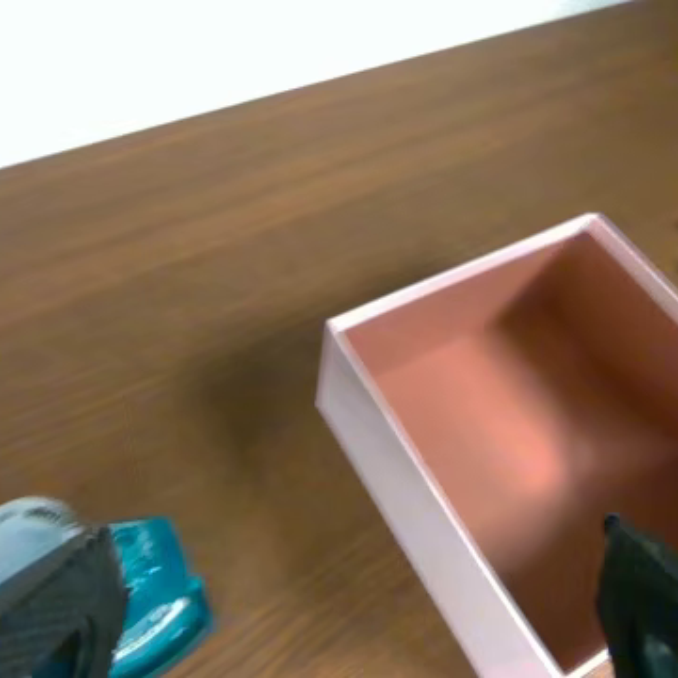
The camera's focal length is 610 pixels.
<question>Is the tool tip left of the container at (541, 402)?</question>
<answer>yes</answer>
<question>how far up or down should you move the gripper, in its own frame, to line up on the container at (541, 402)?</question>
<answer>down: 14.6 cm</answer>
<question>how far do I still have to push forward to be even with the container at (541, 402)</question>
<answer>roughly 27.9 cm</answer>
